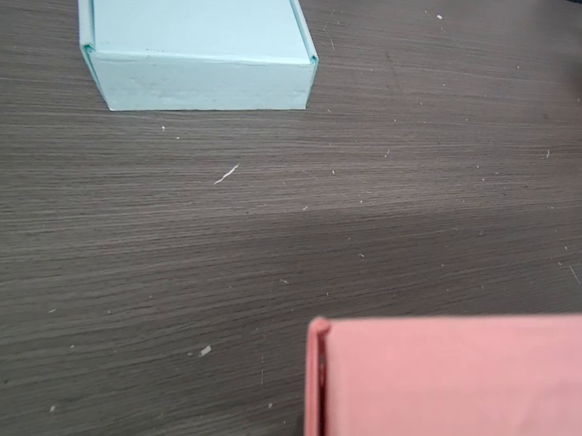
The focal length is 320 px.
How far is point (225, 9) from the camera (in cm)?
23.5
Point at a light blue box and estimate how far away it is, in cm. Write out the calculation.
Position in the image: (180, 47)
Edges: (81, 48), (314, 48)
Size in the image = 314 - 81 = 233 px
True size ≈ 15.3 cm
Distance = focal length * true size / size in the image = 320 * 15.3 / 233 = 21.0 cm
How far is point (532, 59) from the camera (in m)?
0.422
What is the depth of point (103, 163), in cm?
20.8
